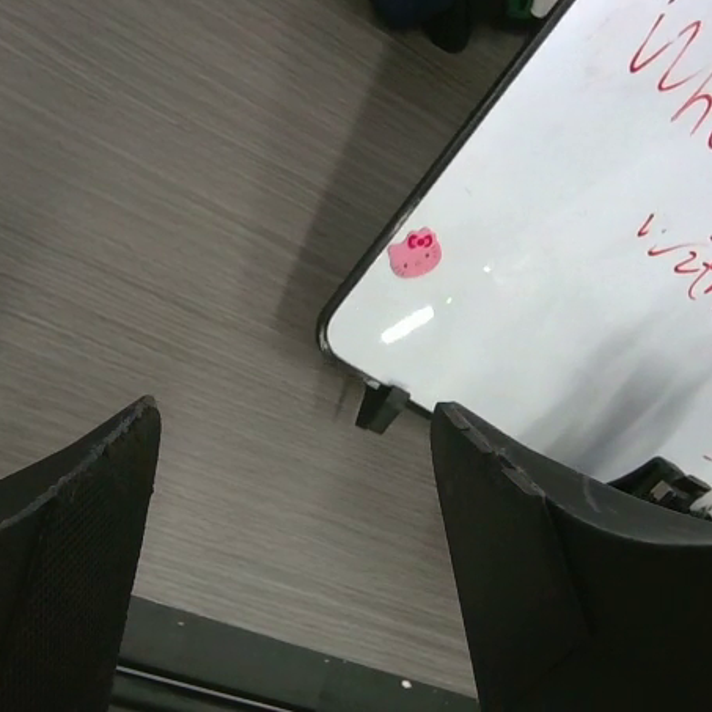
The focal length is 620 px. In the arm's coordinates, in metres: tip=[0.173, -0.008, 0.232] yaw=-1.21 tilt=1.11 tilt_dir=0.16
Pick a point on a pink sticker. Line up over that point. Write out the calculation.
Pink sticker: pixel (415, 255)
Where the gripper would land: (156, 440)
Error right in the image: about 0.107 m
Error up in the image: about 0.089 m
Image right, in the arm's axes = (cos(yaw), sin(yaw)) = (cos(-1.21), sin(-1.21)) = (0.353, -0.936)
Image up, in the arm's axes = (-sin(yaw), cos(yaw)) = (0.936, 0.353)
Move = error right * image right + error up * image up = 0.107 * (0.353, -0.936) + 0.089 * (0.936, 0.353) = (0.121, -0.069) m
Target = tip + move = (0.173, -0.008) + (0.121, -0.069) = (0.294, -0.077) m
Distance to move = sqrt(0.121^2 + (-0.069)^2) = 0.139 m
Already lined up (within 0.02 m)? 0.139 >= 0.02, so no
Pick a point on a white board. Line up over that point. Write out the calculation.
White board: pixel (601, 343)
Where the gripper would land: (156, 440)
Error right in the image: about 0.243 m
Error up in the image: about 0.056 m
Image right, in the arm's axes = (cos(yaw), sin(yaw)) = (cos(-1.21), sin(-1.21)) = (0.353, -0.936)
Image up, in the arm's axes = (-sin(yaw), cos(yaw)) = (0.936, 0.353)
Move = error right * image right + error up * image up = 0.243 * (0.353, -0.936) + 0.056 * (0.936, 0.353) = (0.138, -0.208) m
Target = tip + move = (0.173, -0.008) + (0.138, -0.208) = (0.311, -0.216) m
Distance to move = sqrt(0.138^2 + (-0.208)^2) = 0.250 m
Already lined up (within 0.02 m)? 0.250 >= 0.02, so no
